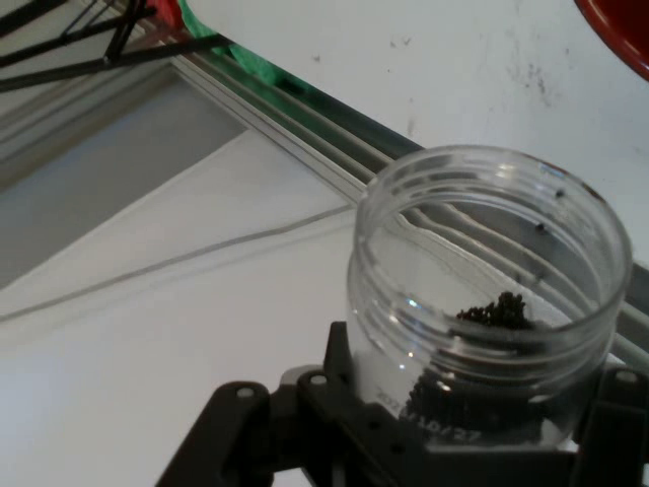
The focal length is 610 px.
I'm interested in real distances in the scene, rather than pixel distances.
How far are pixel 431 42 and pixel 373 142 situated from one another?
13.11 inches

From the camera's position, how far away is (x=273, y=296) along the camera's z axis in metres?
0.742

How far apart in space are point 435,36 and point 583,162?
13.1 centimetres

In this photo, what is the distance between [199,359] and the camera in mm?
707

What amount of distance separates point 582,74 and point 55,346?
2.233 ft

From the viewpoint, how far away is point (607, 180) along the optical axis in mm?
372

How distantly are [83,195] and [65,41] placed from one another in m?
0.243

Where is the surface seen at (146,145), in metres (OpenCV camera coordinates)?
(-0.295, -0.163, 1.020)

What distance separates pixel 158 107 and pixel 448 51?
2.549ft

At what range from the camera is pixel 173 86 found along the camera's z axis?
1122mm

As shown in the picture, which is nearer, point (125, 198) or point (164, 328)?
point (164, 328)

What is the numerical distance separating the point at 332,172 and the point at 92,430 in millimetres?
404

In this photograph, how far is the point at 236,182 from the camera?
90.1cm

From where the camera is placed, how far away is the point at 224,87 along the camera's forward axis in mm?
948

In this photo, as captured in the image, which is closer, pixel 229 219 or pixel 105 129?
pixel 229 219

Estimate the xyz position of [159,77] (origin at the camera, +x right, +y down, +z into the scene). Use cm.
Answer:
(-30.5, -30.7, 113.8)

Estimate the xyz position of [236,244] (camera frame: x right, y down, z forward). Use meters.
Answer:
(-0.118, 0.000, 0.816)

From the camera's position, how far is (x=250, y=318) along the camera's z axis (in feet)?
2.392

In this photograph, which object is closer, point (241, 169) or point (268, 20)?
point (268, 20)

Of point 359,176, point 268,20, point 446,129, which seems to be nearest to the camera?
point 446,129

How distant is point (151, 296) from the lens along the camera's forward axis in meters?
0.789

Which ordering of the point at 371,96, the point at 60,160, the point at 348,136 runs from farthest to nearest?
the point at 60,160 → the point at 348,136 → the point at 371,96

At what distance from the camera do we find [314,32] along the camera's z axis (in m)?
0.558
